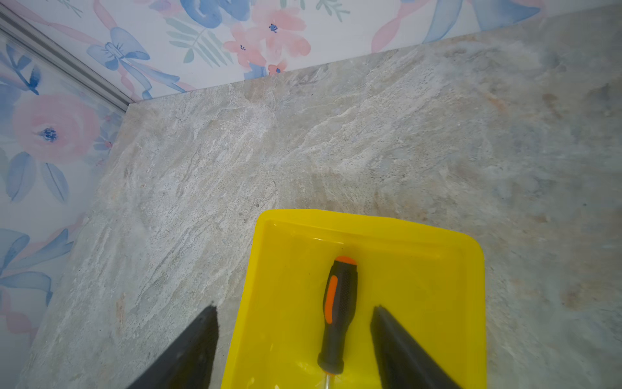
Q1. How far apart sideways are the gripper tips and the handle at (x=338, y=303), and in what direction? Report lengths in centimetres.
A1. right by 4.1

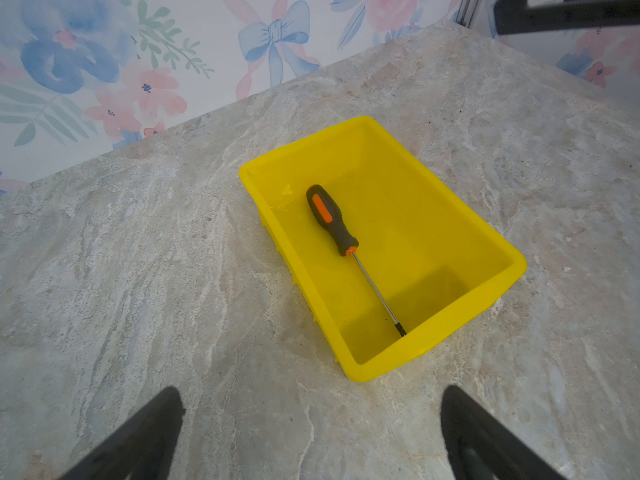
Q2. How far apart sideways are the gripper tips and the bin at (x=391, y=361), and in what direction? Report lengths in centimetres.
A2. right by 5.8

